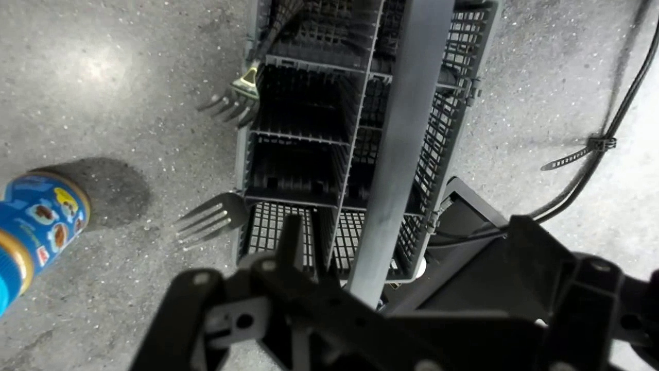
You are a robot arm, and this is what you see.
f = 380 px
Q1. Given 60 mm, is the spot at pixel <284, 291> nearer the camera than that?
A1. No.

Q2. Given 160 mm, is the spot at pixel <440, 101> nearer the camera than that?
A2. No.

Q3. Given 100 mm, is the spot at pixel <38, 203> nearer the camera than that?
A3. No.

Q4. Given 900 mm, is the spot at pixel <52, 356> nearer the camera than that?
A4. Yes.

Q5. Given 600 mm, is the spot at pixel <563, 73> nearer the camera than that?
A5. Yes.

Q6. Given 300 mm, is the spot at pixel <602, 249> nearer the camera than that?
A6. No.

Q7. how far away is the spot at pixel <440, 101> from the spot at pixel <515, 252>
Measure in mm.
A7. 158 mm.

Q8. I want to know how far the spot at pixel <52, 356> is from the spot at pixel <602, 249>. Measure in mm.
A8. 694 mm.

